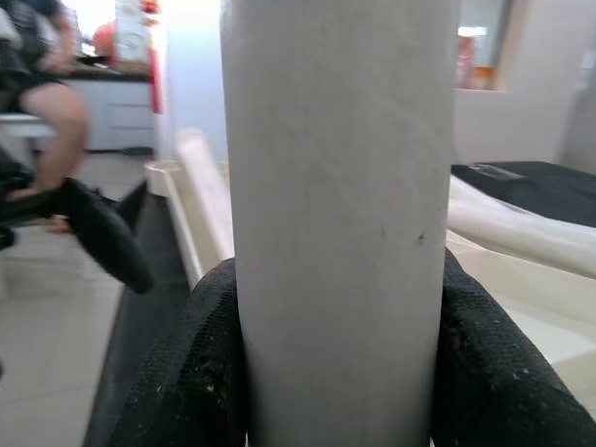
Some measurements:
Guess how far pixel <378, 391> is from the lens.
Roughly 6.1 cm.
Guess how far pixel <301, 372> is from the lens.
Roughly 6.1 cm.
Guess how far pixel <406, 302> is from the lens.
Roughly 5.9 cm.
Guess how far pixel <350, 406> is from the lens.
Roughly 6.1 cm.
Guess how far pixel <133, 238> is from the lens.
Roughly 22.0 cm.
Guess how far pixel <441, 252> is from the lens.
Roughly 6.3 cm.
